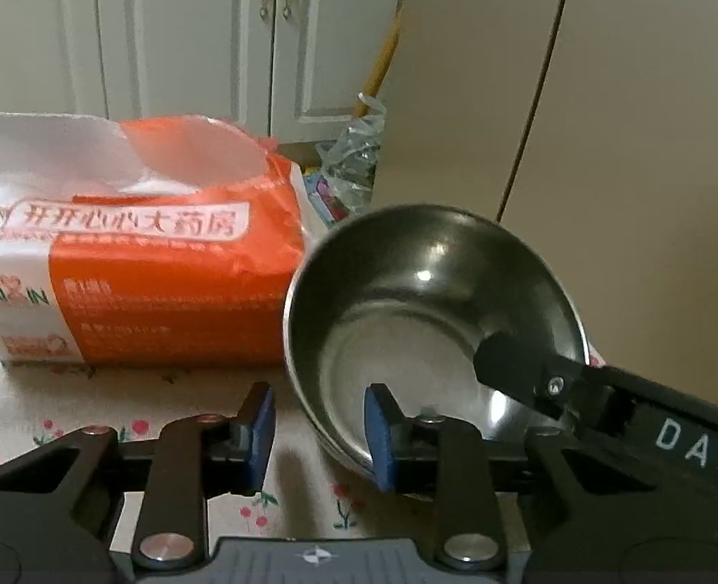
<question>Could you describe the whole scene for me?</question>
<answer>Dark gripper jaws with bluish tips are in the foreground, in front of a tilted metal bowl, and another black part with white lettering reaches in from the right. An orange and white package with Chinese writing sits to the left on a pale cloth with red flowers. Behind them are white cupboard doors, a crumpled clear plastic bag and large beige panels.</answer>
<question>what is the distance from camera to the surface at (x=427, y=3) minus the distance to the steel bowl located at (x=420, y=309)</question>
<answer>About 46.0 centimeters.</answer>
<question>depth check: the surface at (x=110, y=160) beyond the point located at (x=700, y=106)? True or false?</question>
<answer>False.</answer>
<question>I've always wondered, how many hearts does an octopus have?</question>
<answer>An octopus has three hearts.</answer>
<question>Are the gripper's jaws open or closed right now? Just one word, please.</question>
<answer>Open</answer>
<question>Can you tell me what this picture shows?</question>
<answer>A black robotic gripper is reaching toward a shiny metal bowl on a table covered with a flowery cloth, next to an orange and white plastic package.</answer>
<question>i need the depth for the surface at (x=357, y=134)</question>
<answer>About 97.6 centimeters.</answer>
